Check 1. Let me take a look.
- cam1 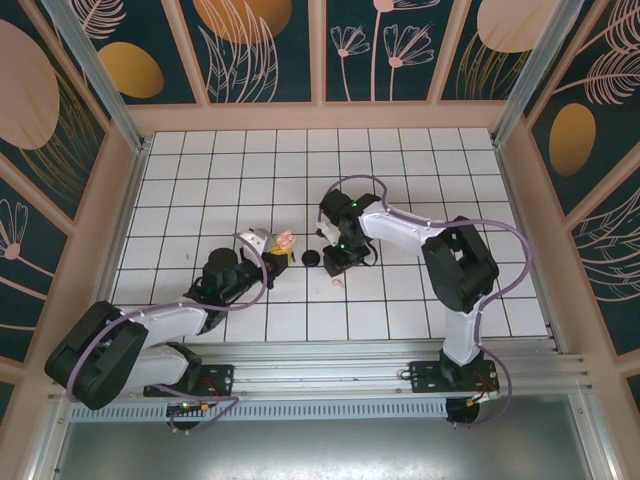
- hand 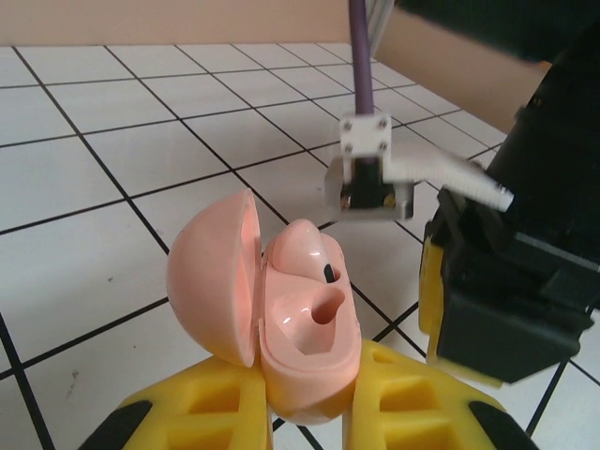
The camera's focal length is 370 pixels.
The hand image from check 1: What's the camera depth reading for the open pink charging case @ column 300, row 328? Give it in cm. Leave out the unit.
7.7
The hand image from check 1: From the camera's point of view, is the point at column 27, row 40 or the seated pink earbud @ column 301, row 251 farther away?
point at column 27, row 40
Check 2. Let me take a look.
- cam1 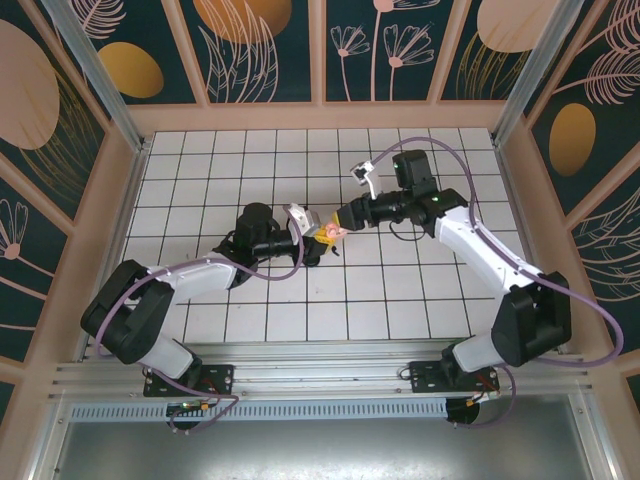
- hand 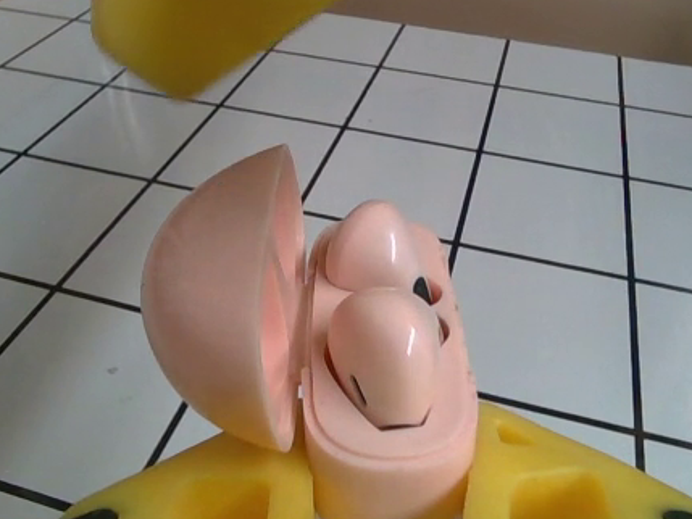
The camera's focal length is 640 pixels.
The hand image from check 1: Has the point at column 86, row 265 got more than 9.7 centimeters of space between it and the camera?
Yes
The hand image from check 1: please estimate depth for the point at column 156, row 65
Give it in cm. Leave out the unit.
48.1
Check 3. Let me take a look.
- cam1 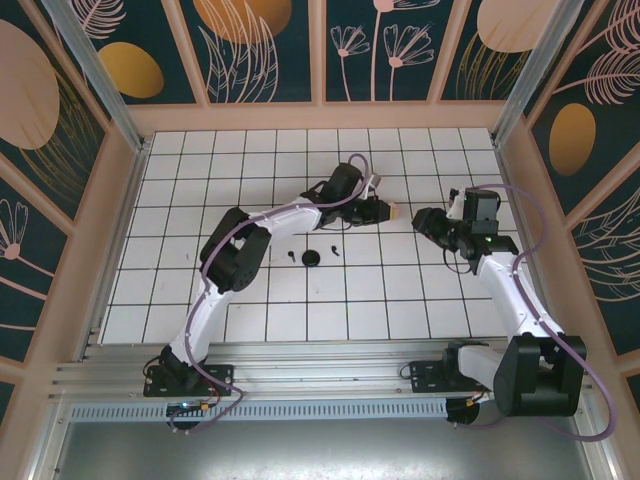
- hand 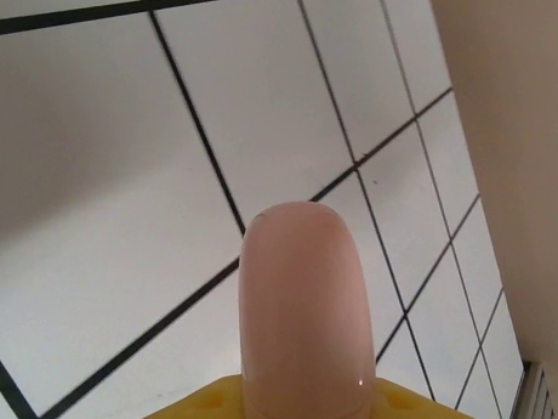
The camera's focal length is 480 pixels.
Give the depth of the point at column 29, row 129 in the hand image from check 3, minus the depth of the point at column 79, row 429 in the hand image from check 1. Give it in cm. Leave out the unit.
-3.5
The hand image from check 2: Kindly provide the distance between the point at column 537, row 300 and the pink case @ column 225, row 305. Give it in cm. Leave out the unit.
30.2
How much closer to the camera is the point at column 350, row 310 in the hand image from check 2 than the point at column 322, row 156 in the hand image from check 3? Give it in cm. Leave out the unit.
17.7
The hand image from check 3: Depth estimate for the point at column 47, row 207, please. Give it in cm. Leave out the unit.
13.9
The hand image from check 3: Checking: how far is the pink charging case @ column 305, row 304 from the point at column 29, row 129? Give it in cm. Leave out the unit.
10.9
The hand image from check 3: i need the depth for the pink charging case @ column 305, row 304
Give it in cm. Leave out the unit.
6.7
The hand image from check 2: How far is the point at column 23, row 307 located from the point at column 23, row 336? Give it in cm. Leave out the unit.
2.1
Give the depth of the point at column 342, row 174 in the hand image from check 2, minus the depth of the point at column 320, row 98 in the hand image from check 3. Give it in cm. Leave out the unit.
16.9
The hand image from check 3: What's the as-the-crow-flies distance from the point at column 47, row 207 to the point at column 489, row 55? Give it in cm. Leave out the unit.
42.7
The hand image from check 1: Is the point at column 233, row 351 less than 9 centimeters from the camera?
Yes
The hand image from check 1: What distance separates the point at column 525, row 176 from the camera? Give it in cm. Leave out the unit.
15.1
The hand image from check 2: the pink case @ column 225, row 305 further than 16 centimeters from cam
No
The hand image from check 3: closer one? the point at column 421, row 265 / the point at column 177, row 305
point at column 177, row 305
